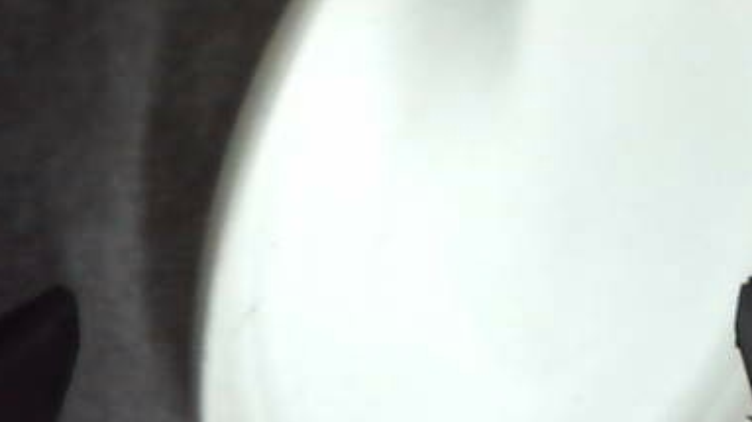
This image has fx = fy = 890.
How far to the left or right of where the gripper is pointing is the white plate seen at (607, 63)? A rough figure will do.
4 centimetres to the right
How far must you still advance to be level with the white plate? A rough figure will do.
around 8 centimetres
